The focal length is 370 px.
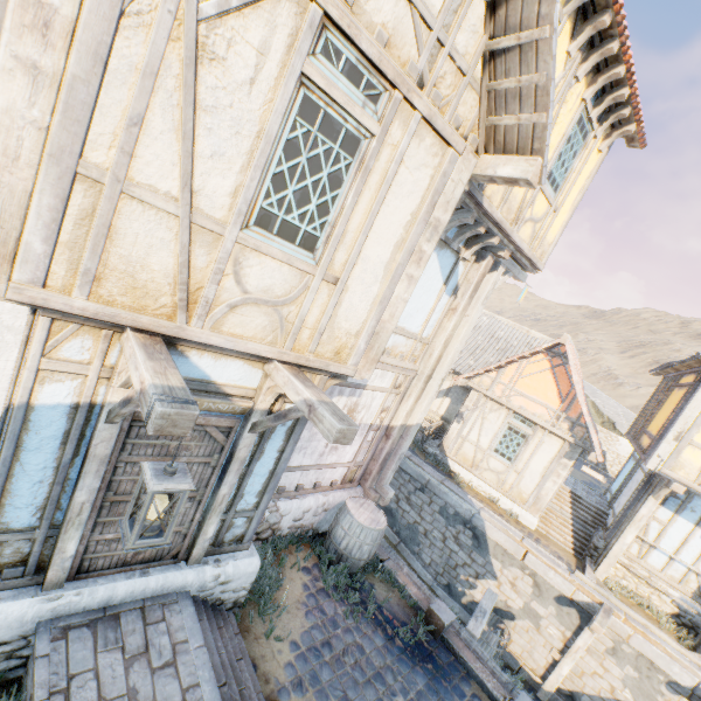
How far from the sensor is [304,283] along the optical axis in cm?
388

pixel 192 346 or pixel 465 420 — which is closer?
pixel 192 346

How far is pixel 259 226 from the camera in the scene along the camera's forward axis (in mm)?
3374

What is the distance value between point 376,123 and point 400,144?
0.34m

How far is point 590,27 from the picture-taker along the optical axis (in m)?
5.44

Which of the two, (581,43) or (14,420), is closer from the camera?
(14,420)

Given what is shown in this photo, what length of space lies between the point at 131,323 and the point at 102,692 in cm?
346

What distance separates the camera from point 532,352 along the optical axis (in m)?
12.6

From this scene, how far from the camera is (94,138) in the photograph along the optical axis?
2.49 m

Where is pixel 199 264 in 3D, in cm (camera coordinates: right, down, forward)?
(-131, -74, 321)

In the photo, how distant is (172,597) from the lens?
14.6 feet

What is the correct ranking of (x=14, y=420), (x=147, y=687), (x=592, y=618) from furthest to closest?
(x=592, y=618) > (x=147, y=687) > (x=14, y=420)

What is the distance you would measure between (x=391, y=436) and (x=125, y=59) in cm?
729

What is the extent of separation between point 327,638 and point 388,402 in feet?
13.6

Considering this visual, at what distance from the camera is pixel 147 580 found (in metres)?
4.30

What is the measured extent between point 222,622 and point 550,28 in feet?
25.2

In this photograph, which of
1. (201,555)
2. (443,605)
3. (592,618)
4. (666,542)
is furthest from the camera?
(666,542)

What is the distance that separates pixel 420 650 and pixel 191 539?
4.49 m

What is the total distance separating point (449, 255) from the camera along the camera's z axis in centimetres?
694

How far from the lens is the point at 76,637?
3.67 m

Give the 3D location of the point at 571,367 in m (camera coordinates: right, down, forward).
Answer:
(6.99, 0.55, 11.97)

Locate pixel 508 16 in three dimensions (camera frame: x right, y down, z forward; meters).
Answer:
(1.61, -3.39, 3.90)

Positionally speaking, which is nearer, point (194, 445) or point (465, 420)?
point (194, 445)
